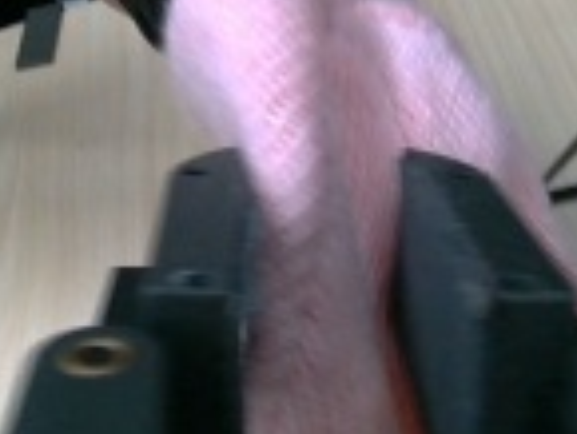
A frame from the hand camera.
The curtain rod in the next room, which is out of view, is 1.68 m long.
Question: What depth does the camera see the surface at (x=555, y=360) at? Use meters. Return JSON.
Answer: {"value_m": 0.079}

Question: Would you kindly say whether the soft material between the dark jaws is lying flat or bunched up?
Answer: Bunched up

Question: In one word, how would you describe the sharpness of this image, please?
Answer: Blurry

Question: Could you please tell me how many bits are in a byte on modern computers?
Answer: Eight bits

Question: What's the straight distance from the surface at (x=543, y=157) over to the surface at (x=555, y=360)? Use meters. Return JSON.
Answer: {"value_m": 0.275}

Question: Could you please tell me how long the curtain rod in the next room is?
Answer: 1.68 m

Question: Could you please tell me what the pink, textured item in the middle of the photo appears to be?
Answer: It appears to be a piece of pink fabric.

